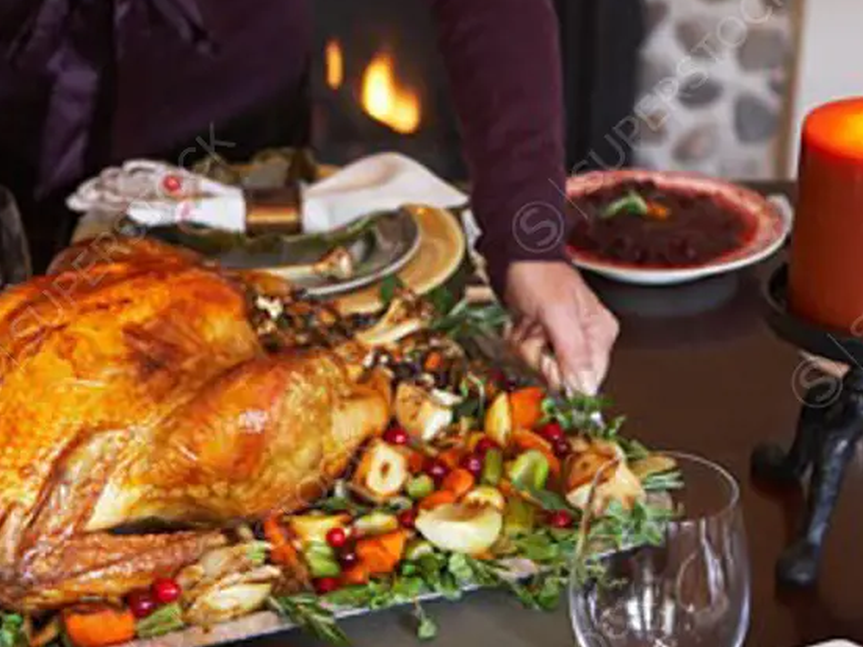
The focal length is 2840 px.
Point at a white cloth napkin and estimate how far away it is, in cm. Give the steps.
Position in the image: (227, 201)
Opposite edges: (68, 198), (461, 191)
Apparent size = sqrt((461 - 68)**2 + (198 - 191)**2) = 393 px
Actual size ~ 28.3 cm
Depth = focal length * actual size / apparent size = 2840 * 28.3 / 393 = 204.5 cm
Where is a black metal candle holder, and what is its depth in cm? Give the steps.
Position in the image: (854, 419)
Opposite edges: (787, 267), (816, 578)
Apparent size = sqrt((816 - 787)**2 + (578 - 267)**2) = 312 px
Actual size ~ 18.5 cm
Depth = focal length * actual size / apparent size = 2840 * 18.5 / 312 = 168.4 cm
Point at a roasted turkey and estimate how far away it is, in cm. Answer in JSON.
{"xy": [111, 422], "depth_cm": 163.1}
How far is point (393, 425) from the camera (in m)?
1.718
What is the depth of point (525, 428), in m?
1.720
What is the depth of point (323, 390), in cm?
167.5
